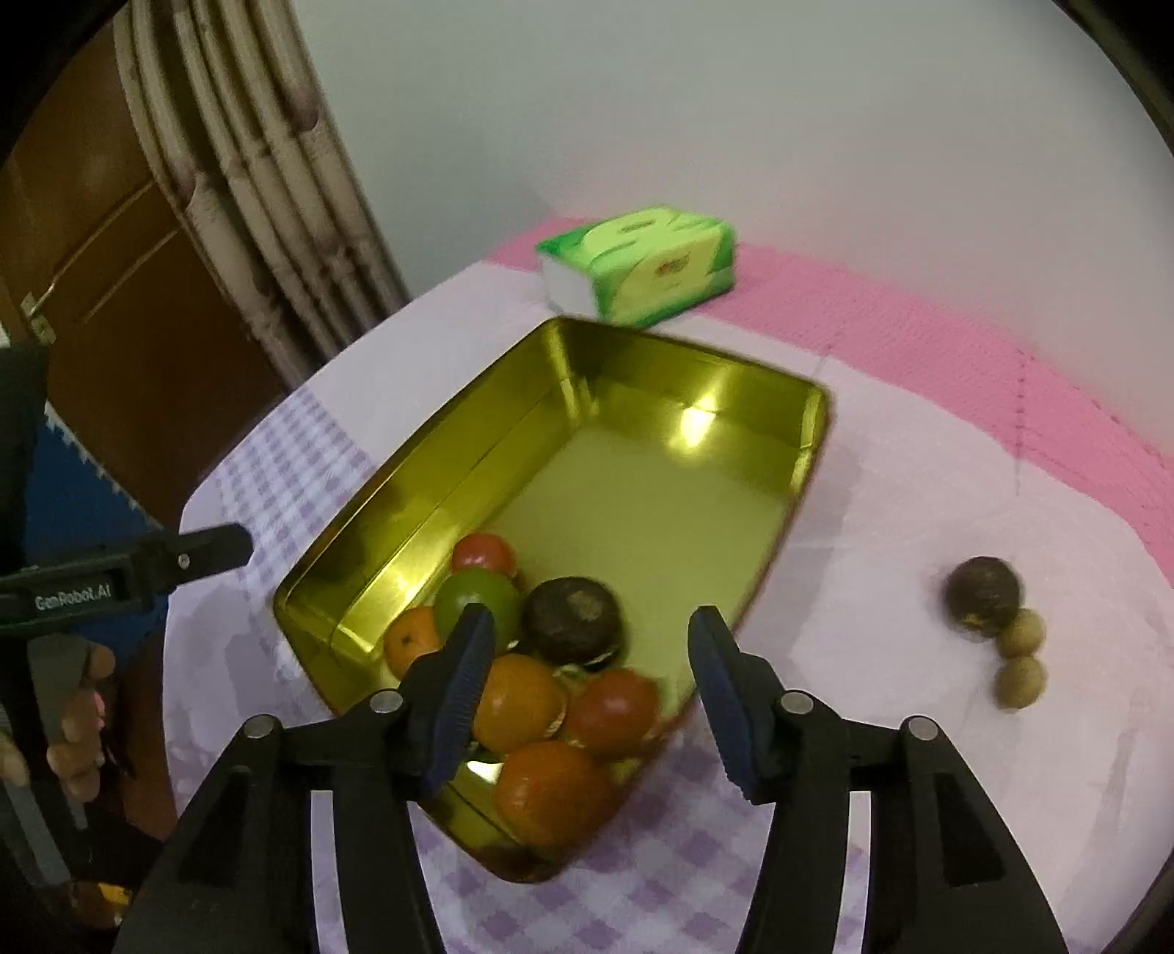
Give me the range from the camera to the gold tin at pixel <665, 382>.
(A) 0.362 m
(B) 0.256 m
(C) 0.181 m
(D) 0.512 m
(B) 0.256 m
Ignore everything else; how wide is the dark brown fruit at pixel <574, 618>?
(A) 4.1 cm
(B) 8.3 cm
(A) 4.1 cm
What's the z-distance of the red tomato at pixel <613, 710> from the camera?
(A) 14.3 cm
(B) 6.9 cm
(A) 14.3 cm
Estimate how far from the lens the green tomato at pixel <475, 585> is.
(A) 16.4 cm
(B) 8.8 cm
(A) 16.4 cm
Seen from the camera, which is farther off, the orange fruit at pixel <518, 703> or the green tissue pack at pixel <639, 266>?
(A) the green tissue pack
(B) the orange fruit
(A) the green tissue pack
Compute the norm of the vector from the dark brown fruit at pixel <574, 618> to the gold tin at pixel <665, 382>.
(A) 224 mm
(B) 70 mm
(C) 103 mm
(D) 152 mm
(D) 152 mm
